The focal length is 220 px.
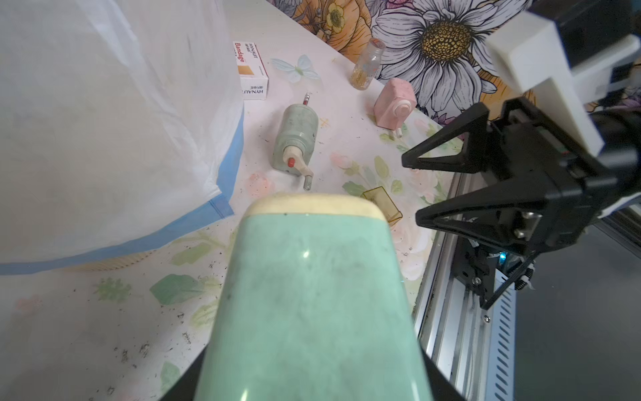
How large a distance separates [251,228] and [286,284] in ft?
0.071

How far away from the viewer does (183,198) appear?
0.160 metres

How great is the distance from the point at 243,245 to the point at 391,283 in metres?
0.046

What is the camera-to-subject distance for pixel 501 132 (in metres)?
0.184

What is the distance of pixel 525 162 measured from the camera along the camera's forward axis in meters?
0.158

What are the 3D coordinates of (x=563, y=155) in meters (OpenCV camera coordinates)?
(0.165, -0.024, 0.148)

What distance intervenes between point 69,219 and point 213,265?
0.166 metres

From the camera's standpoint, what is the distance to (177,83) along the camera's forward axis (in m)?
0.123

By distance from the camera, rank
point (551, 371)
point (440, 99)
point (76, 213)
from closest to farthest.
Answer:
point (76, 213), point (551, 371), point (440, 99)

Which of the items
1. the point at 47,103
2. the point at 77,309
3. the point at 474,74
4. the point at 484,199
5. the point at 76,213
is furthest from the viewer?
the point at 474,74

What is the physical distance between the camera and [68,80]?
0.084m

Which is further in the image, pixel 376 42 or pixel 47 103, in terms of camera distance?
pixel 376 42

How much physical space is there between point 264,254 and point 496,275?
1.591 feet

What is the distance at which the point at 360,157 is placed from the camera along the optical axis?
0.444 metres

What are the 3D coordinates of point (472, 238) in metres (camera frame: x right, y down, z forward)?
(0.131, 0.034, 0.185)

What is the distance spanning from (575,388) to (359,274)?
0.530 metres

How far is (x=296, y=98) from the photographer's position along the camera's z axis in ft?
1.564

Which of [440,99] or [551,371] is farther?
[440,99]

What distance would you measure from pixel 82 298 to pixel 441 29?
75.8cm

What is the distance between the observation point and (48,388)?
0.197 m

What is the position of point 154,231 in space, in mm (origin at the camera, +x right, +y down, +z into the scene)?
(-118, 26, 167)

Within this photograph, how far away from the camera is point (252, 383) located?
49 mm

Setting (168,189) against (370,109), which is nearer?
(168,189)
